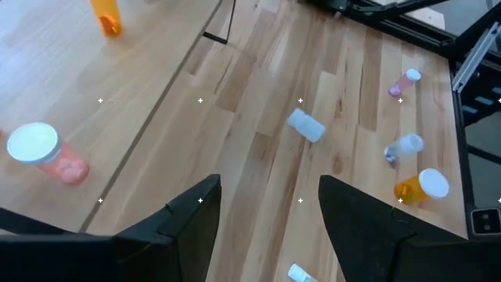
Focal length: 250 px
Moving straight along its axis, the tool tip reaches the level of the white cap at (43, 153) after 0.045 m.
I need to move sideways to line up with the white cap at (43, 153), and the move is 0.138 m to the left.
